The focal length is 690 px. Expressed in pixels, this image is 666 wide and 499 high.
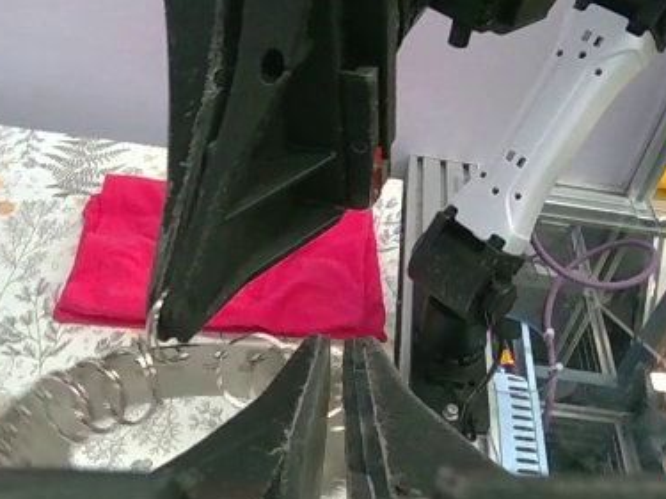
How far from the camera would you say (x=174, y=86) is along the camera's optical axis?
20.4 cm

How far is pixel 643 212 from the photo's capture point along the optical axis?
864 mm

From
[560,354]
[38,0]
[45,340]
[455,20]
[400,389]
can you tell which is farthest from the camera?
[38,0]

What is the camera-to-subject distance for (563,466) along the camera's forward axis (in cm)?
58.6

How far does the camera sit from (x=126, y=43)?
83.5cm

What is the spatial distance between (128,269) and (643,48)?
1.600 feet

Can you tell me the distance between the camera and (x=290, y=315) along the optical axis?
657mm

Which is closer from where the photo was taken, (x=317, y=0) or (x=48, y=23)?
(x=317, y=0)

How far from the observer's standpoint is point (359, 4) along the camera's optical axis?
214 mm

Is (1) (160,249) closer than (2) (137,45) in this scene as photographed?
Yes

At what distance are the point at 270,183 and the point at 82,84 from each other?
74.7 cm

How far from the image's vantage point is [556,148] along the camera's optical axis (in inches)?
20.73

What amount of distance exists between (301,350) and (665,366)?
658 millimetres

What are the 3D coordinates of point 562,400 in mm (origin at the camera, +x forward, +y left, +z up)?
(639, -215, -142)

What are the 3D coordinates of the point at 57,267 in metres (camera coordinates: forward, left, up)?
(0.695, 0.275, -0.018)

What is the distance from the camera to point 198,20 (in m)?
0.20

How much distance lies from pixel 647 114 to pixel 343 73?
717 mm

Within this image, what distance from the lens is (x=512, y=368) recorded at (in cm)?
65.8

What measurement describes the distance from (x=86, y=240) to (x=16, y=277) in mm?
75

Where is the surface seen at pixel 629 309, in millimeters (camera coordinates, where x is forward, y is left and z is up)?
(740, -322, -66)

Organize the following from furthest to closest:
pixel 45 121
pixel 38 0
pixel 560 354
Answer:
pixel 45 121 → pixel 38 0 → pixel 560 354

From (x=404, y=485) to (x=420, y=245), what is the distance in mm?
519

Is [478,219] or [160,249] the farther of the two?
[478,219]
